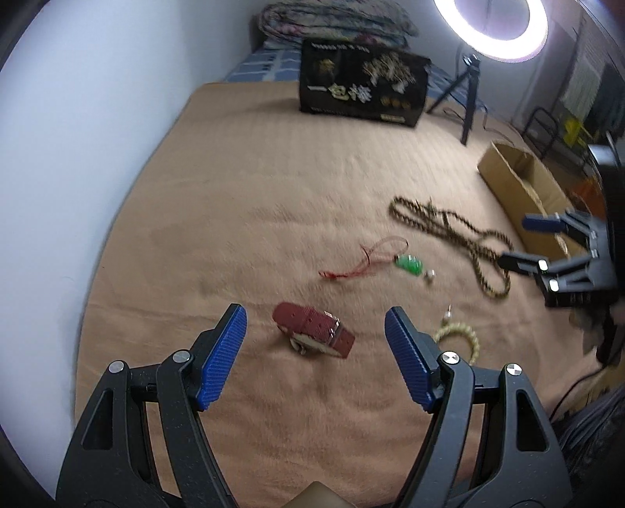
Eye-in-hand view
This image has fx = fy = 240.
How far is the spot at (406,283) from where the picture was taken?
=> 9.0 inches
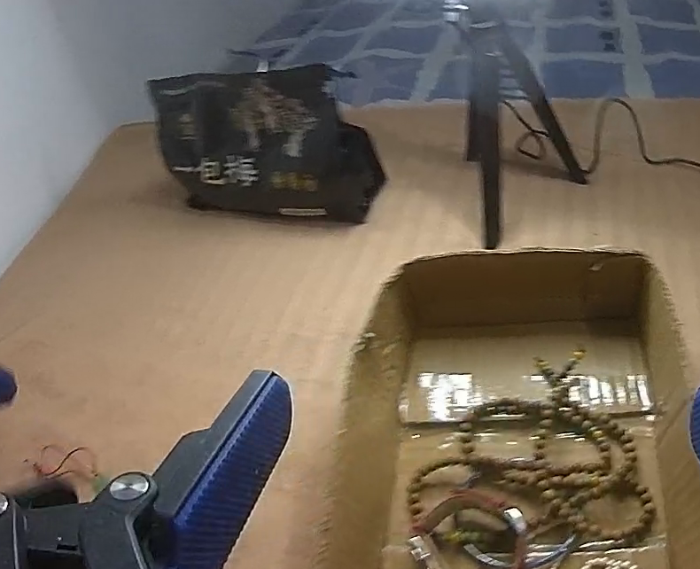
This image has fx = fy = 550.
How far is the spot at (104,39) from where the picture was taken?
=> 28.8 inches
